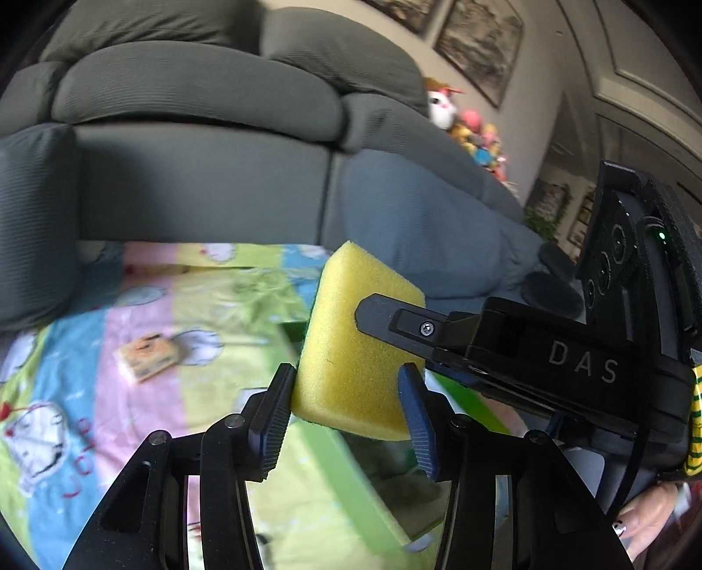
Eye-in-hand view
1. Estimate depth: the yellow sponge. Measure in mm. Just the number.
118
2. Does the photo show a grey sofa?
Yep.
3. What's the spatial distance between the spot at (336,409) and the spot at (367,96)? Measure in mm. Just the number.
774
